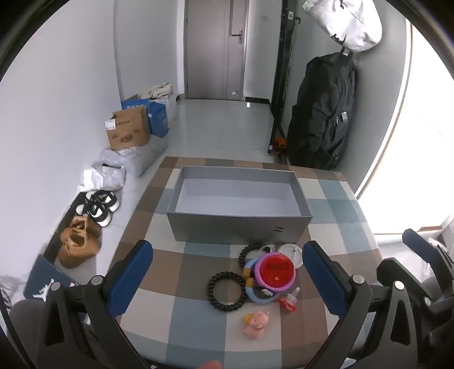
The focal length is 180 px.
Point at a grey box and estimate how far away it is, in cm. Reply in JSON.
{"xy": [224, 205], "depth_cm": 29.1}
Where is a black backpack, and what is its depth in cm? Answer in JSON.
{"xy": [322, 111], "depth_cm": 42.4}
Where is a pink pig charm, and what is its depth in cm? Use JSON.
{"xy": [254, 331], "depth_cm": 14.6}
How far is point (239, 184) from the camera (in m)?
0.289
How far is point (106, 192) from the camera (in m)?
0.760
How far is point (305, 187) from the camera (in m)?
0.337
